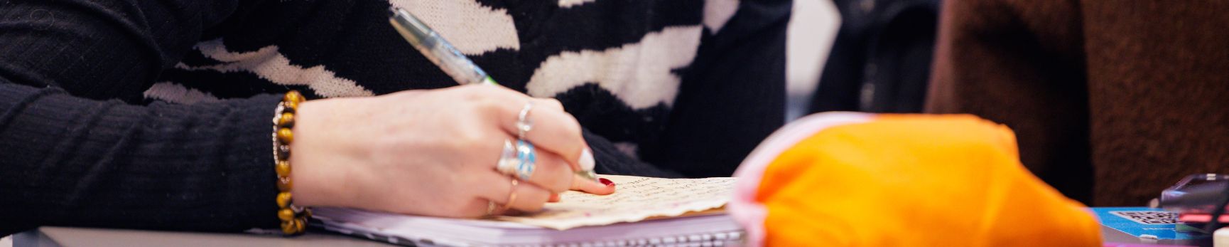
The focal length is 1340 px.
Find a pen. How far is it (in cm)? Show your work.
Position in the image: (445, 57)
Opposite edges: (388, 8), (595, 177)
Size in pixels = sqrt((595 - 388)^2 + (177 - 8)^2) = 267 px
True size ≈ 13.0 cm
Distance = focal length * true size / size in pixels = 1340 * 13.0 / 267 = 65.2 cm
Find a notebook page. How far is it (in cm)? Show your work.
Position in the image: (631, 201)
Opposite edges: (498, 219), (732, 187)
Size in pixels = sqrt((732 - 498)^2 + (219 - 187)^2) = 236 px
True size ≈ 11.1 cm
Distance = focal length * true size / size in pixels = 1340 * 11.1 / 236 = 63.0 cm
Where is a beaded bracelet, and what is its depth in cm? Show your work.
Position in the image: (283, 165)
Opposite edges: (286, 92), (290, 233)
Size in pixels = sqrt((290 - 286)^2 + (233 - 92)^2) = 141 px
True size ≈ 6.6 cm
Distance = focal length * true size / size in pixels = 1340 * 6.6 / 141 = 62.7 cm
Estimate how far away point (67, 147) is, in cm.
63.1
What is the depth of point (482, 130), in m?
0.601
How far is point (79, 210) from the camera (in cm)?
63.1
